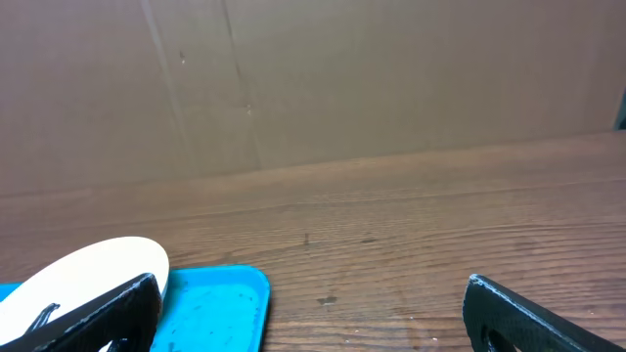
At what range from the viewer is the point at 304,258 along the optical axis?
0.39 meters

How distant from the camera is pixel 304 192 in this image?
0.54 meters

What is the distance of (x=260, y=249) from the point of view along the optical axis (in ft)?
1.35

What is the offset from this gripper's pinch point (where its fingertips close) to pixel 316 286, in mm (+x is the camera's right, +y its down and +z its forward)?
(7, 86, 247)

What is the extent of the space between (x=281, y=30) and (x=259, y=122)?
16.9cm

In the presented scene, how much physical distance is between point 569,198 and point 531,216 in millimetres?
71

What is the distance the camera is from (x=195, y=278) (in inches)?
14.41

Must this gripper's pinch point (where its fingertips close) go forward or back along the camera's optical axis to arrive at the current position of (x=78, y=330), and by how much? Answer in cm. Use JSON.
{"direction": "back", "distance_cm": 3.1}

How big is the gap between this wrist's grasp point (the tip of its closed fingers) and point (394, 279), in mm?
266

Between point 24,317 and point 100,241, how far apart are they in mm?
163

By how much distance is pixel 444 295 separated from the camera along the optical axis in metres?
0.31

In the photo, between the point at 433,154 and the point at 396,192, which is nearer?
the point at 396,192

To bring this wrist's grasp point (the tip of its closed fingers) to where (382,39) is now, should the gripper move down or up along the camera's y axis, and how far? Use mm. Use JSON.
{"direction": "up", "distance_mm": 260}

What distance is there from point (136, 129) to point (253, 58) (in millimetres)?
283

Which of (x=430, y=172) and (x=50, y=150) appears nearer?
(x=430, y=172)

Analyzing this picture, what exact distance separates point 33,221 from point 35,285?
0.31m

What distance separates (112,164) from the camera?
669 millimetres

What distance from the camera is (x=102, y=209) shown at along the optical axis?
0.59m

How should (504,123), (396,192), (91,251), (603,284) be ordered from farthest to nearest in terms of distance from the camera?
(504,123)
(396,192)
(91,251)
(603,284)

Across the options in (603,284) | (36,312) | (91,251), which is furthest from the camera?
(91,251)

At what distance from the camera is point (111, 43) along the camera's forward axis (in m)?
0.56

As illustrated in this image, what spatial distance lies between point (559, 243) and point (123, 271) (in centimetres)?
50.3

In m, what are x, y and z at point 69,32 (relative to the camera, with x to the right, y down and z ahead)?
(-0.422, -0.250, 0.552)

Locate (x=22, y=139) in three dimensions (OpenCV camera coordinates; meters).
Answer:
(-0.599, -0.074, 0.655)

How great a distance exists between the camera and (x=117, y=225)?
1.732 ft

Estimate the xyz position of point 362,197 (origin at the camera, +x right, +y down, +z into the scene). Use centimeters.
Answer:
(8.1, 3.5, 49.5)

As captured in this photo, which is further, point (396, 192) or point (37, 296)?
point (396, 192)
